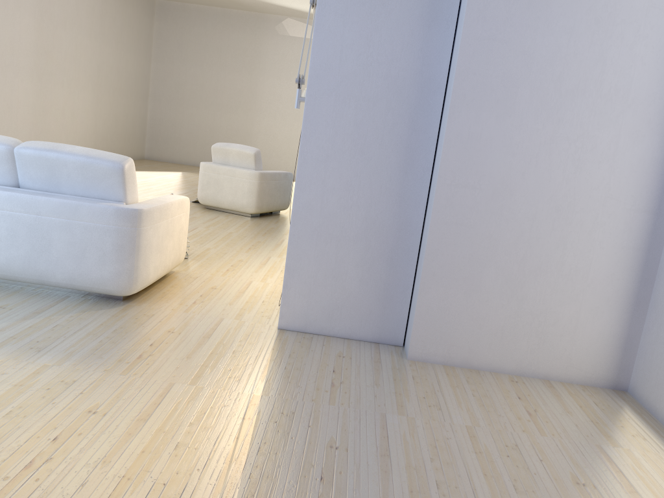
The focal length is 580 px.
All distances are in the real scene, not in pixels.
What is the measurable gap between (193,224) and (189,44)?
8.40 metres

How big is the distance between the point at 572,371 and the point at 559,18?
177 cm

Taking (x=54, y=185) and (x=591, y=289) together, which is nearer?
(x=591, y=289)

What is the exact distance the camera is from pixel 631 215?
286 cm

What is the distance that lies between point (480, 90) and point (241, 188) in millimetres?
4560

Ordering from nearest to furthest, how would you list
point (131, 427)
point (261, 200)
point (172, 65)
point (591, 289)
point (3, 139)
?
1. point (131, 427)
2. point (591, 289)
3. point (3, 139)
4. point (261, 200)
5. point (172, 65)

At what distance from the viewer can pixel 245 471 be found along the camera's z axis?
188cm

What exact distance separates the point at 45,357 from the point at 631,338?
2841 millimetres

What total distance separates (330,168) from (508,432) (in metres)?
1.56

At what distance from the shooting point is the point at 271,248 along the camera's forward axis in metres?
5.45

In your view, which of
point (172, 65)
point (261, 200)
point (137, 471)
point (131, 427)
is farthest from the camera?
point (172, 65)

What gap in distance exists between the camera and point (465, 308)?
118 inches

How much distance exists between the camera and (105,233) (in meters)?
3.20

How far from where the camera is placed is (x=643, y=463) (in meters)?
2.29

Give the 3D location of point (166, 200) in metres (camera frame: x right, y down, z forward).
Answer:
(-1.05, -0.31, 3.65)

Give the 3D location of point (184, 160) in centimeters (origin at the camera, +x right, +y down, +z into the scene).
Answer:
(-347, -208, 1354)

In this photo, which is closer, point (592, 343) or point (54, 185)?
point (592, 343)

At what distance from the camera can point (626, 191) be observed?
284 centimetres

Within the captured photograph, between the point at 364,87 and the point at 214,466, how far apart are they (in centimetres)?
199

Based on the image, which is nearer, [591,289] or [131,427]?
[131,427]

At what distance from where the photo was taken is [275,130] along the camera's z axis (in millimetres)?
13304

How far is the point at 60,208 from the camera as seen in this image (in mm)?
3187

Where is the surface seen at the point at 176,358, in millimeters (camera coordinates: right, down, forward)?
(-728, 510, 2683)
